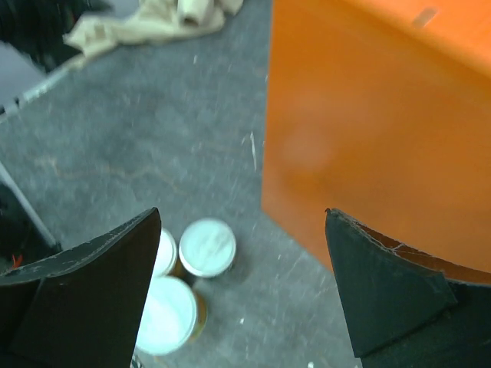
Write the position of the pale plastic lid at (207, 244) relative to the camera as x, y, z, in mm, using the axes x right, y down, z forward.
[-45, 71, 356]
